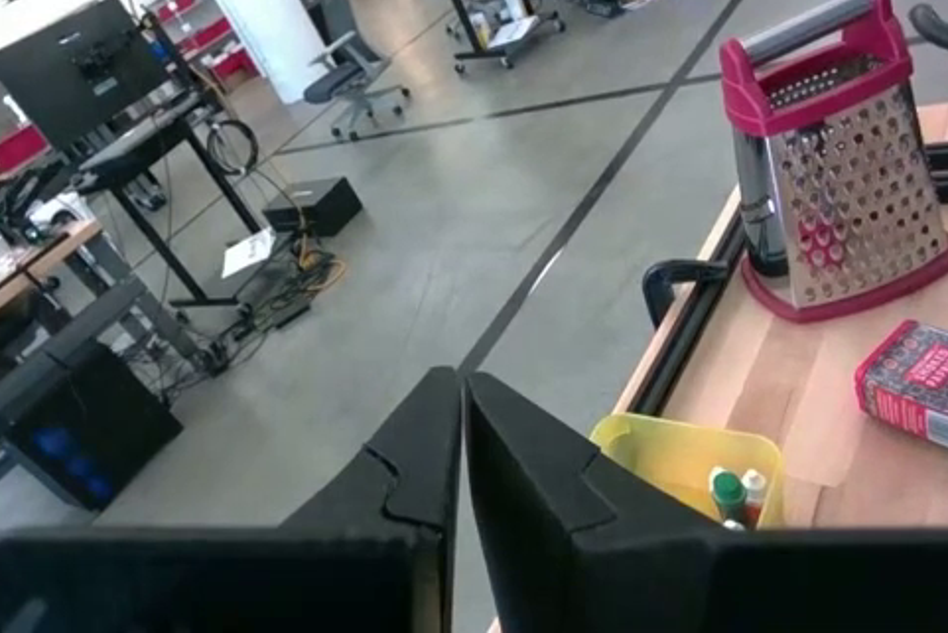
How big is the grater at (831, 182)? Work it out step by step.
Real span ≈ 24.1 cm
Endpoints: (790, 21), (863, 308)
Span in pixels = sqrt((863 - 790)^2 + (308 - 21)^2) = 296 px
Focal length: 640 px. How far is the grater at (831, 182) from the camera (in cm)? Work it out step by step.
Depth = focal length * real span / span in pixels = 640 * 24.1 / 296 = 52.1 cm
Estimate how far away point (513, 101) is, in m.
3.72
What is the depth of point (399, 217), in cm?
326.1
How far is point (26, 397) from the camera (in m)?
2.39
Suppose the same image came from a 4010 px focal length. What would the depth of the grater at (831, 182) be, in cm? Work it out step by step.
Depth = focal length * real span / span in pixels = 4010 * 24.1 / 296 = 326.5 cm
